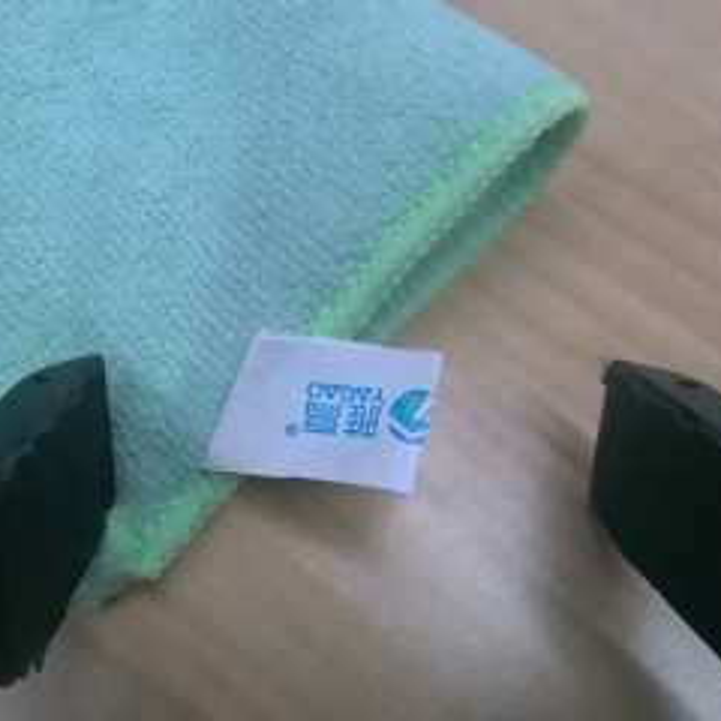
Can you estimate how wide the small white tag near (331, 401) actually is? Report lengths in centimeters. 2.7
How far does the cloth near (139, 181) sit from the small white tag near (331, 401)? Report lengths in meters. 0.045
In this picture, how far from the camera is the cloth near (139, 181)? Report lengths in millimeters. 102
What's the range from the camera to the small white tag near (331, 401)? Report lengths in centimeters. 9.7
